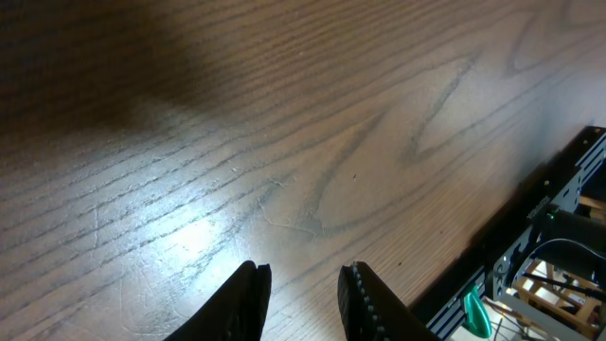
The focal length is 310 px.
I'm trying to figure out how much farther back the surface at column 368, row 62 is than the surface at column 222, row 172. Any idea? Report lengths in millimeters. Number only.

32

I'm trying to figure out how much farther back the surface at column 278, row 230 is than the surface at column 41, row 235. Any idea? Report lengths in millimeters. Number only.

65

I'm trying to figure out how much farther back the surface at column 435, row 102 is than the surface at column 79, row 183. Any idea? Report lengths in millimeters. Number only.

111

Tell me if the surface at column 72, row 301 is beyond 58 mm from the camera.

yes

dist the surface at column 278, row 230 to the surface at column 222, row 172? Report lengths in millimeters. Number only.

53

